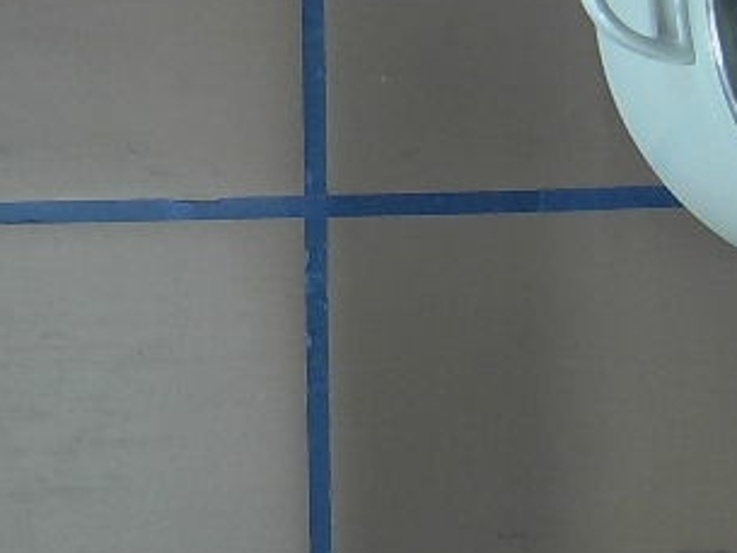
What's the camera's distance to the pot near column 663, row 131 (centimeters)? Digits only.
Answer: 43.6
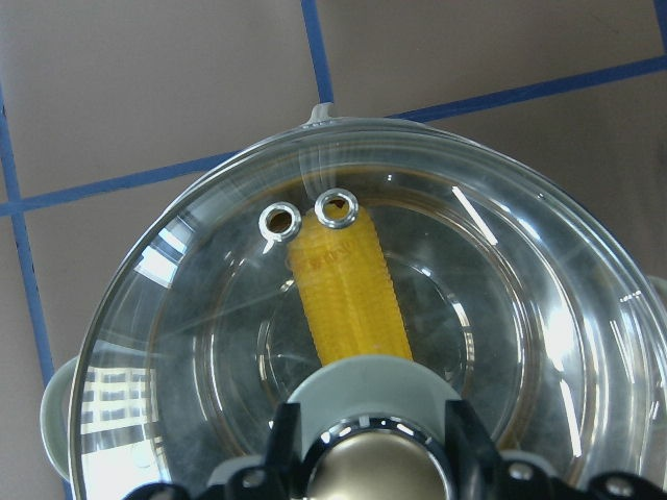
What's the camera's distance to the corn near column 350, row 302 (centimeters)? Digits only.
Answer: 24.5
